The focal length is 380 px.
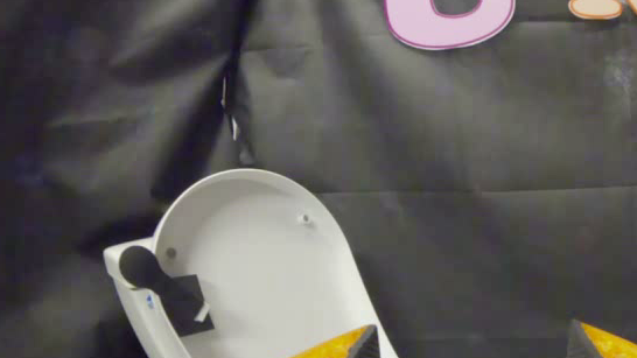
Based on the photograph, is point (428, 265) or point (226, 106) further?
point (226, 106)

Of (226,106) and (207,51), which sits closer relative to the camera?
(207,51)

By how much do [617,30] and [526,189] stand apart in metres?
0.393

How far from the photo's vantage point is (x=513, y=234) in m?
0.621

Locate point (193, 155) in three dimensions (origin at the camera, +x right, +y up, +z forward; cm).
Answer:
(-26.0, 5.2, 74.6)

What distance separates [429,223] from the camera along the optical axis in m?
0.701

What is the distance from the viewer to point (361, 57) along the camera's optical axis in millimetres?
750

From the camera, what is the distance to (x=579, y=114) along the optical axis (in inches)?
21.40

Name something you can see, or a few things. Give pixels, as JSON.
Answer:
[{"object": "toilet lid", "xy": [257, 275]}]

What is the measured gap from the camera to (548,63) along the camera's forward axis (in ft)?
1.842

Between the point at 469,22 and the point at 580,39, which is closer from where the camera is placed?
the point at 580,39

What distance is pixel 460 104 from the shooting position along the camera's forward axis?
65.4 centimetres

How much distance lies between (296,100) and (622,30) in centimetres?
67.3

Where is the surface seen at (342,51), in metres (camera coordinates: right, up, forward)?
(0.032, 0.302, 0.770)

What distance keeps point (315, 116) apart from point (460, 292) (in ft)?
1.655

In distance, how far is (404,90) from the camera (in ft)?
2.322

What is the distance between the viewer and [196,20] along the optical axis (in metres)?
0.719

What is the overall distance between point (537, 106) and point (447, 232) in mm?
320
